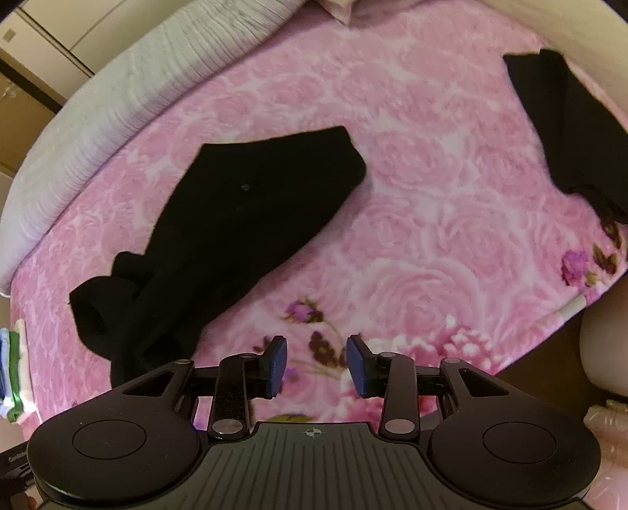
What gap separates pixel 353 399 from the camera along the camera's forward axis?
337mm

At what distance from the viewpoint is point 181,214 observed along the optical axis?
0.49m

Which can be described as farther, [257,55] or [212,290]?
[257,55]

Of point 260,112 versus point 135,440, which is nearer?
point 135,440

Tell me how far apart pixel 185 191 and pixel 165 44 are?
568 mm

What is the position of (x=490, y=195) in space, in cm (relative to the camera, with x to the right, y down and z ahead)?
(24.7, -10.8, 35.1)

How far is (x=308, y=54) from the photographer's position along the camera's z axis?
1.760ft

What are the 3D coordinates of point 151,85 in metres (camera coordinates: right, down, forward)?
(-0.428, -0.487, 0.563)

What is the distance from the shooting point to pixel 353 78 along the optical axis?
482 millimetres

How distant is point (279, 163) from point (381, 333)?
29.9 cm

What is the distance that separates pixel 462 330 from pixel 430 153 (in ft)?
0.86

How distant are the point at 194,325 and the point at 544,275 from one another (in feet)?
1.65

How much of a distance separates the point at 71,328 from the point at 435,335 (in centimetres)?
79.5

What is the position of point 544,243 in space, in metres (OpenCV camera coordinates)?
(0.312, -0.040, 0.310)

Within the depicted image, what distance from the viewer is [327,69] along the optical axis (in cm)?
50.7

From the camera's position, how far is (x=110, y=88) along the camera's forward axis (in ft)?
2.00

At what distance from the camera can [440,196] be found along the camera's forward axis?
373 mm

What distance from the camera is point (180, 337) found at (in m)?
0.41

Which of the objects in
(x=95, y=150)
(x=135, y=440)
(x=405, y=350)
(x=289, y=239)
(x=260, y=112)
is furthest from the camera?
(x=95, y=150)

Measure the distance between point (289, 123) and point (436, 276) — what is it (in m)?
0.37

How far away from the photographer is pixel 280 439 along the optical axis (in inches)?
2.18

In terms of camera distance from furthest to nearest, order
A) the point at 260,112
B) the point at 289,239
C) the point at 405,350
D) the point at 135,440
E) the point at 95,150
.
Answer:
the point at 95,150 → the point at 260,112 → the point at 289,239 → the point at 405,350 → the point at 135,440

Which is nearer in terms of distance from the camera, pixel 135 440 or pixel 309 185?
pixel 135 440
